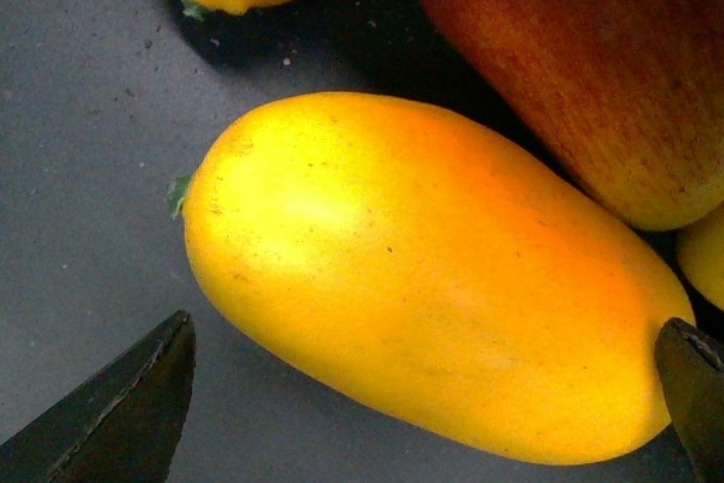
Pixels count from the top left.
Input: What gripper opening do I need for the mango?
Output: 5.5 centimeters
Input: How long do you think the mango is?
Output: 9.2 centimeters
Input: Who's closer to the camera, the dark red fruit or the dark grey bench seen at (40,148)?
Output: the dark red fruit
